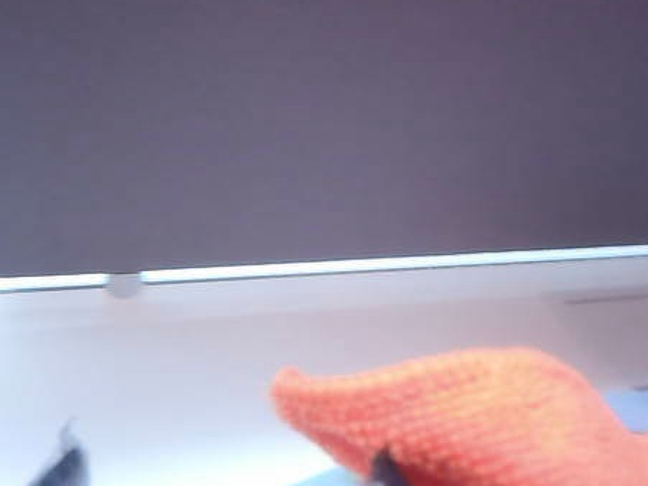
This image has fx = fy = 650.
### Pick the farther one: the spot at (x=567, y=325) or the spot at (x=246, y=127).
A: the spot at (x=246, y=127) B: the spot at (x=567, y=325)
B

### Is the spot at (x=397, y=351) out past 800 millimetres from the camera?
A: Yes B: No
B

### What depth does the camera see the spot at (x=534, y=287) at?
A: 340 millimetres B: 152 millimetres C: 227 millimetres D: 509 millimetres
D

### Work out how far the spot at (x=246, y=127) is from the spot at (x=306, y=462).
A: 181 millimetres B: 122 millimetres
A

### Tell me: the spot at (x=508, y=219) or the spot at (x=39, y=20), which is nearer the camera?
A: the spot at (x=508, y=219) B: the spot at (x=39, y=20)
B

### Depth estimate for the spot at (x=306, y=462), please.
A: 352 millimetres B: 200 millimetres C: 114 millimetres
A

